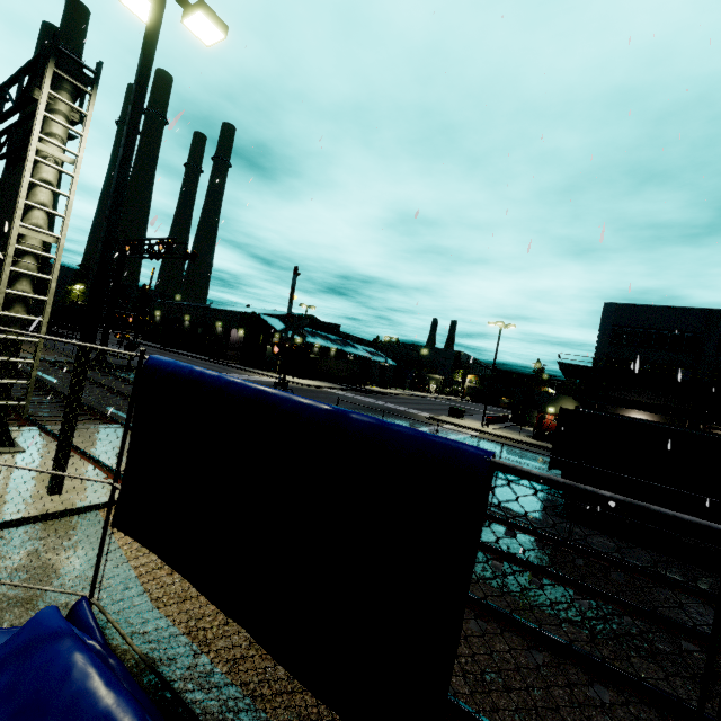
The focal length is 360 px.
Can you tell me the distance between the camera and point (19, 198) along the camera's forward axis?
741cm

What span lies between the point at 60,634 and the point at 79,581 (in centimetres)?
107

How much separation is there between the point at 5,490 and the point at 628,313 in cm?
4544

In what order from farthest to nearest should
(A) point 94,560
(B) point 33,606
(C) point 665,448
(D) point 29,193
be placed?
(C) point 665,448 > (D) point 29,193 > (A) point 94,560 > (B) point 33,606

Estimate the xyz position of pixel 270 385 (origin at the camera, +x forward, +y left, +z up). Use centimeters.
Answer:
(3584, 890, -252)

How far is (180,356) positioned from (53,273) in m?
46.6

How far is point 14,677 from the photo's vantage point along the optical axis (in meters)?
3.17

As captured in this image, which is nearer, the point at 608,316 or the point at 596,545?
the point at 596,545

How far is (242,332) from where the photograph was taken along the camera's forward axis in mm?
56719

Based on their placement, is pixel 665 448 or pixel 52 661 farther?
pixel 665 448

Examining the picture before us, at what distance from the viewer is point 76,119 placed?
8.34m

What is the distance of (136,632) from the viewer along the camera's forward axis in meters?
4.21

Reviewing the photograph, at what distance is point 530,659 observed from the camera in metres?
4.81

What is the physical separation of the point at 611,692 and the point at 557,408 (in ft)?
153

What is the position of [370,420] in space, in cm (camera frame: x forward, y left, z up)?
(262, -7, -44)

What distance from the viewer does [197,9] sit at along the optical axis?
712cm

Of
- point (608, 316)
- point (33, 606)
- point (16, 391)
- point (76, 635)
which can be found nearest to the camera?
point (76, 635)

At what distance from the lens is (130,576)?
511 centimetres

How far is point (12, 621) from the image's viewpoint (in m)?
4.03

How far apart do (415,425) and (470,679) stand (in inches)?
946

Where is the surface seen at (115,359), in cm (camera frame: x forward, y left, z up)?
(2914, 1981, 5)

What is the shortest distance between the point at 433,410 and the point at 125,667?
43348 mm

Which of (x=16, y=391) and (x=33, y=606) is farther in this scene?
(x=16, y=391)
